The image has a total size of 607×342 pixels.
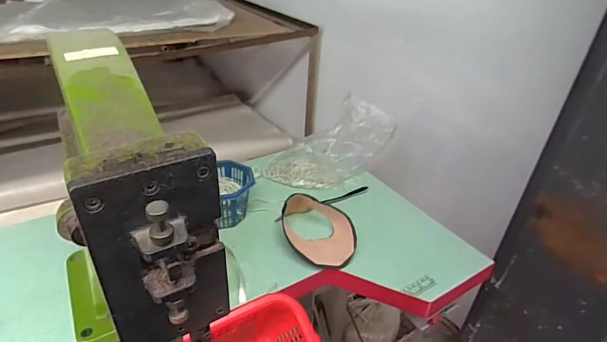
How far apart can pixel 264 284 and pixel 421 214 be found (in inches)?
12.93

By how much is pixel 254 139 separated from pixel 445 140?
108.1 cm

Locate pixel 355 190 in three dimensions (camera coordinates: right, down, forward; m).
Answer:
(0.112, 0.042, 0.826)

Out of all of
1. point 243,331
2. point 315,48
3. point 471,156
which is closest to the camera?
point 243,331

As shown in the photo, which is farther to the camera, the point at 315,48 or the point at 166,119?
the point at 166,119

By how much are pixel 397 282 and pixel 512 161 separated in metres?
0.374

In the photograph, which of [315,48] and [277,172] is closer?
[277,172]

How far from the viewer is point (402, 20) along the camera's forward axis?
3.921 ft

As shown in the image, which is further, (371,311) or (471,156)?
(371,311)

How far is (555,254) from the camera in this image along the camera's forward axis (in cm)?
69.9

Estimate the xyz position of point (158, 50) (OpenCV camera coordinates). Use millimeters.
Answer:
(-459, -380, 1195)

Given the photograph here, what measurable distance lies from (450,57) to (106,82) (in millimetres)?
954

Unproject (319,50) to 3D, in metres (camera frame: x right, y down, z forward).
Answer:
(0.065, -0.493, 1.554)

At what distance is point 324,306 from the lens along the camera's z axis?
112.8 centimetres

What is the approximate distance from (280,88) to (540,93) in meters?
1.265

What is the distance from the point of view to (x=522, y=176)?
28.95 inches

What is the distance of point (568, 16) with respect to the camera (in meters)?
0.650

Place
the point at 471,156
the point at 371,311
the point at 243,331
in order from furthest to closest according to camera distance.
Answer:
the point at 371,311
the point at 471,156
the point at 243,331

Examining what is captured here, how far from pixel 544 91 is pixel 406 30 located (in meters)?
0.595

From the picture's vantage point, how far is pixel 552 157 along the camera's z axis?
0.657 meters

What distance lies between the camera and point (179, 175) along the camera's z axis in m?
0.214

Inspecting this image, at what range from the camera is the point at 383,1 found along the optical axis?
1.242 meters

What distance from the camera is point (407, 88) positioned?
4.020 ft
